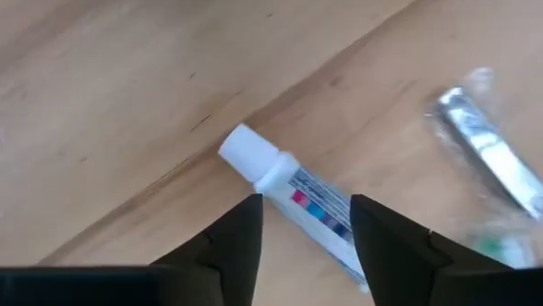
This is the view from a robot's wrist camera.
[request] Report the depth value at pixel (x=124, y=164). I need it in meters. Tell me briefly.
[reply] Roughly 0.124 m.
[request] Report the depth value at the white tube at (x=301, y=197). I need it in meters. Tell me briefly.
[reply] Roughly 0.115 m.
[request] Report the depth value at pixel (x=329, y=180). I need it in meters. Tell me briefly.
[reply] Roughly 0.139 m.
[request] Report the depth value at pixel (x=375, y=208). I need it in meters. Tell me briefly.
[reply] Roughly 0.090 m.
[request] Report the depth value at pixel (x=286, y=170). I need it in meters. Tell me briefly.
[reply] Roughly 0.114 m.
